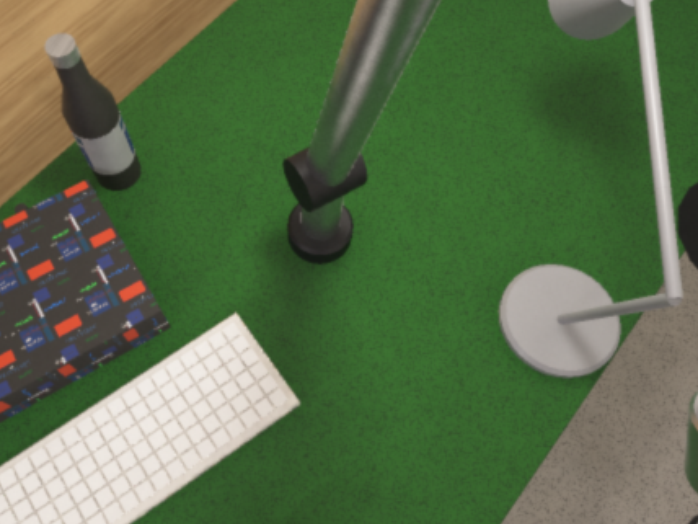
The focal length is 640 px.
Quick check: how far is the bottle at (93, 118) from the box at (13, 315)?
The distance is about 23.4 centimetres.
How far is the keyboard at (87, 482) located from point (506, 328)?
Close to 49.5 centimetres.
camera to point (387, 66) distance pls
Roughly 43.3 centimetres from the viewpoint.
Which object has the greater depth, point (97, 44) or the bottle at (93, 118)?
I'd go with point (97, 44).
Is the keyboard at (87, 482) more distant from the camera than 40 centimetres?
yes
is the camera less than 300 centimetres away from point (607, 420)
yes
